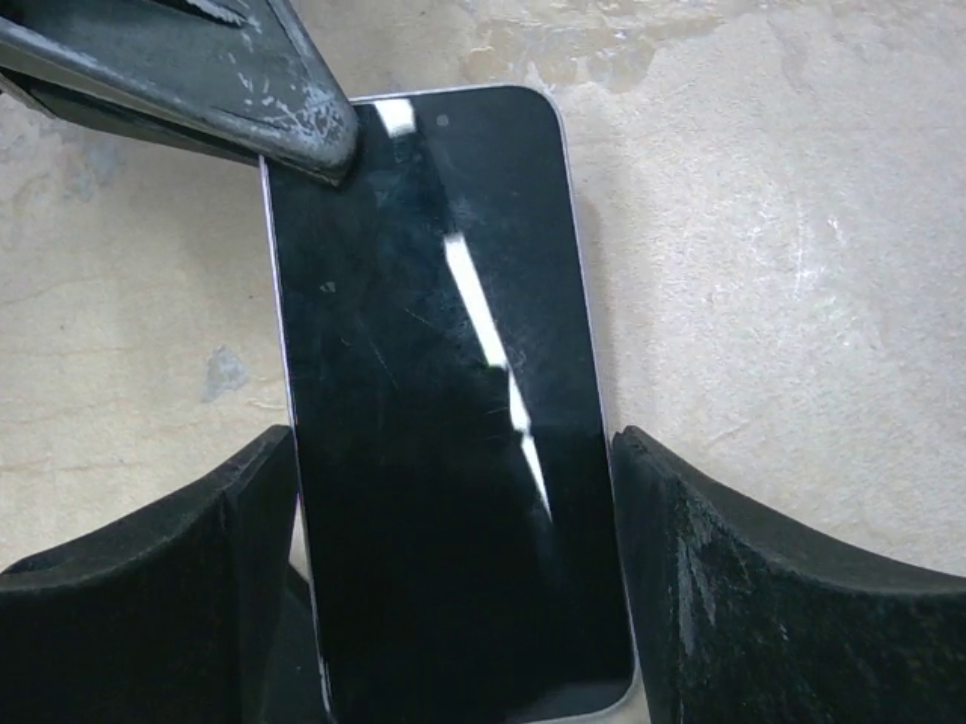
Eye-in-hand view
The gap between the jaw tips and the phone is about 33 mm.
